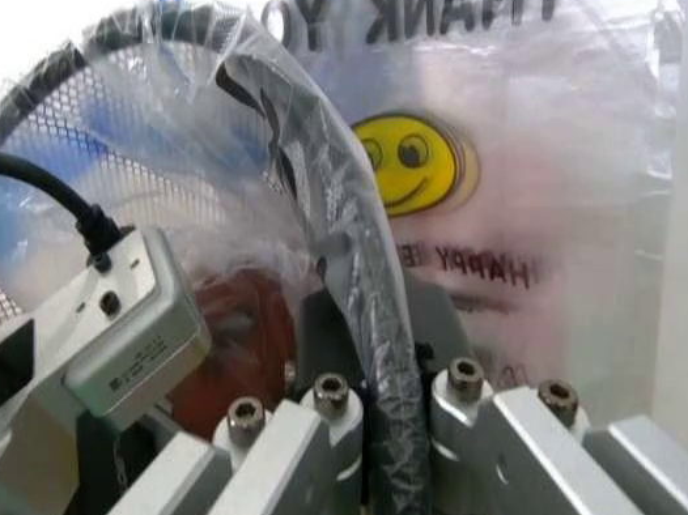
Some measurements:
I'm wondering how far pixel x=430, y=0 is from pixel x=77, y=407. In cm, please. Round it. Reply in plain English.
The vector from pixel x=77, y=407 to pixel x=430, y=0 has a length of 28 cm.

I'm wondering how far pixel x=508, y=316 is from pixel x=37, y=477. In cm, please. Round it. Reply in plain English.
The vector from pixel x=37, y=477 to pixel x=508, y=316 has a length of 29 cm.

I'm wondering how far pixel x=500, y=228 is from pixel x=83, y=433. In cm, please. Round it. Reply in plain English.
The vector from pixel x=83, y=433 to pixel x=500, y=228 has a length of 27 cm.

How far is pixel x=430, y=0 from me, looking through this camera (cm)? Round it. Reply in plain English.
Seen from the camera, pixel x=430, y=0 lies at a depth of 29 cm.

